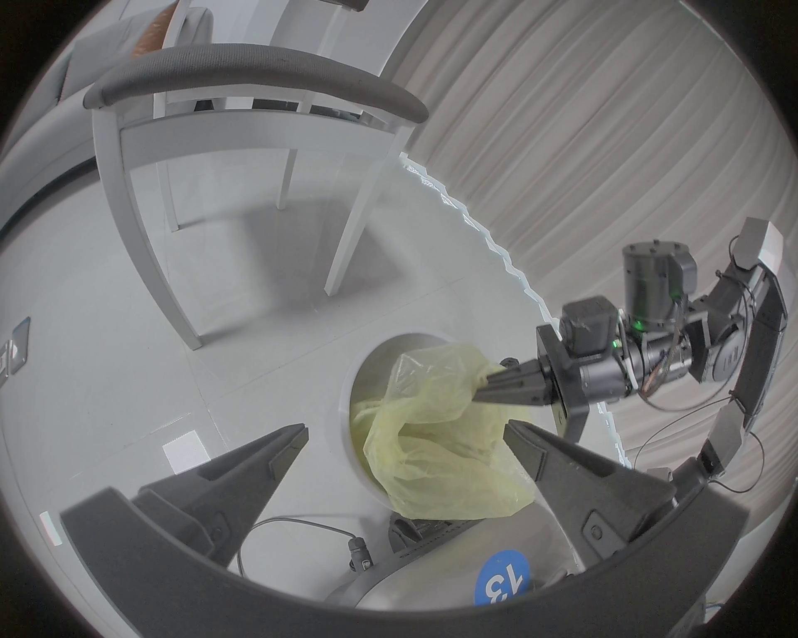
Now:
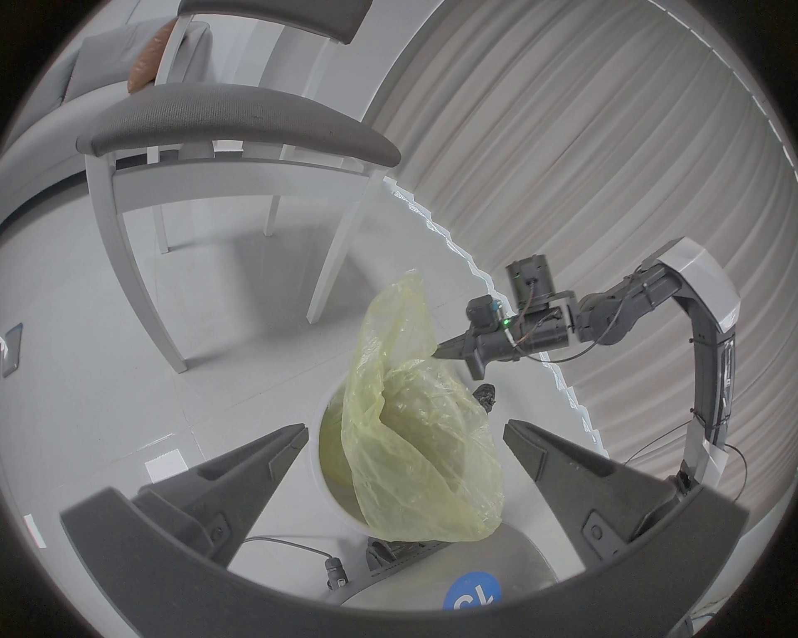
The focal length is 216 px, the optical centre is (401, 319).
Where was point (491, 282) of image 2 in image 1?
[508, 257]
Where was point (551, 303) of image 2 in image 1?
moved
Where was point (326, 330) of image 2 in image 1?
[344, 303]
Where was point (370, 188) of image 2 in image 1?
[395, 147]
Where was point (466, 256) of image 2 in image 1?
[484, 230]
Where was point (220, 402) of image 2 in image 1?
[236, 378]
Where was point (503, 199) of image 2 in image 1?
[521, 172]
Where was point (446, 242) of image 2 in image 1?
[462, 216]
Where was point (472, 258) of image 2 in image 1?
[489, 233]
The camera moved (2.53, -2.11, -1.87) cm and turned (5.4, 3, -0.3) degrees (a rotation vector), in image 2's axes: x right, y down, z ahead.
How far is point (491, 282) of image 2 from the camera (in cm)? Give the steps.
In image 1: (508, 257)
Lens distortion: too large to triangulate
Estimated depth ≈ 134.8 cm
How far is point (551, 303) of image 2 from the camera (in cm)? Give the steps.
In image 1: it moved, so can't triangulate
Estimated depth ≈ 25.4 cm
